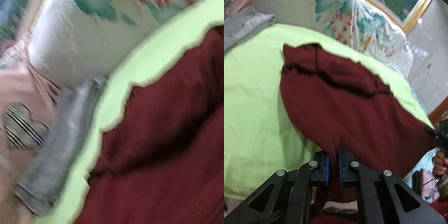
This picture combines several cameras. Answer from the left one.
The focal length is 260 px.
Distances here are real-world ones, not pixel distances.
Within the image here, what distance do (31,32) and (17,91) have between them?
25.4 cm

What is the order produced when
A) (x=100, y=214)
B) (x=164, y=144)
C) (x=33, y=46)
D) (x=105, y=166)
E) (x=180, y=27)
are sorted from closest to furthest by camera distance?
(x=164, y=144), (x=100, y=214), (x=105, y=166), (x=180, y=27), (x=33, y=46)

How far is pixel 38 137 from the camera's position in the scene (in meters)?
1.002

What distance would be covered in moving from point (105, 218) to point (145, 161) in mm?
101

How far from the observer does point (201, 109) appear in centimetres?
28.6

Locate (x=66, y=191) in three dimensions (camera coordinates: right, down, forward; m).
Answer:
(-0.128, 0.213, 0.689)

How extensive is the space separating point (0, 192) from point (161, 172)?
68.3 cm

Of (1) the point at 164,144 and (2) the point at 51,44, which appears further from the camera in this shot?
(2) the point at 51,44

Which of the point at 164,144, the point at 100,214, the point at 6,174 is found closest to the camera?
the point at 164,144

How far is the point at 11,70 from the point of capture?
107.8 centimetres

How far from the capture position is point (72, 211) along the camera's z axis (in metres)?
0.547

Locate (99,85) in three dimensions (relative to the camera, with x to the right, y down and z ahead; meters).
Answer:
(-0.045, -0.094, 0.900)

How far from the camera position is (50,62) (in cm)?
99.7

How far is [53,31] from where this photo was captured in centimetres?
88.4

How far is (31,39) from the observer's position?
3.364 feet

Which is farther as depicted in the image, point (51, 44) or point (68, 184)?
point (51, 44)

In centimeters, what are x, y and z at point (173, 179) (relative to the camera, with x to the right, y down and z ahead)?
(6.5, 7.1, 26.6)

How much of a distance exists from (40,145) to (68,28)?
1.506ft

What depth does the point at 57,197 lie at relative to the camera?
721 millimetres

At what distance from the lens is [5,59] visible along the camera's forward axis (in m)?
1.139

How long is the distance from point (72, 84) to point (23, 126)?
0.824 feet

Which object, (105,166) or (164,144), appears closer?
(164,144)

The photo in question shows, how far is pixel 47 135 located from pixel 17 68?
0.336m
